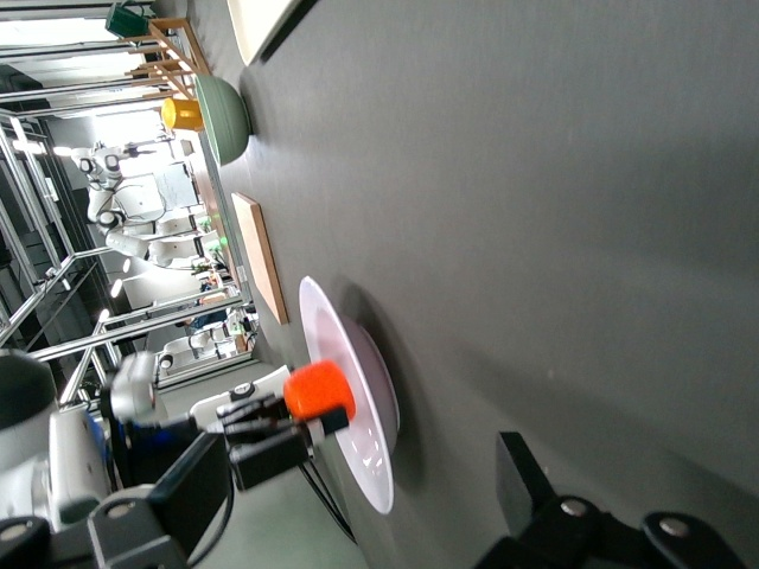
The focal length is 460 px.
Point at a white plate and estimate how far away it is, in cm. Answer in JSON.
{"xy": [362, 441], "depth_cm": 45.4}
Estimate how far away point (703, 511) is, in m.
0.13
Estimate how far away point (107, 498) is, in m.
0.27
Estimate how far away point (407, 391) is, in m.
0.35
